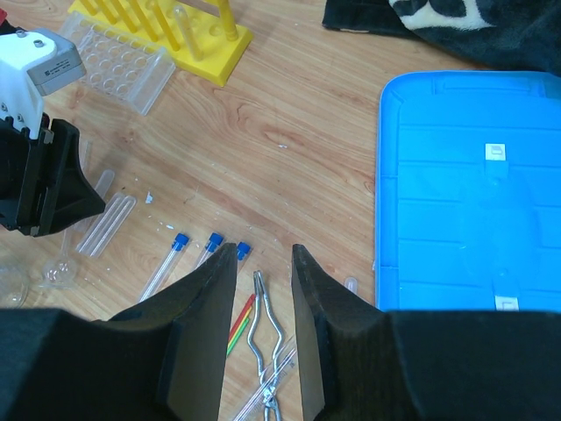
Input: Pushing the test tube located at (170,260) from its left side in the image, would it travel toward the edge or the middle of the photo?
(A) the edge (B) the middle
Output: (B)
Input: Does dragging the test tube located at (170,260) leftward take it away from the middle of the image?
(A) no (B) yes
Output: (B)
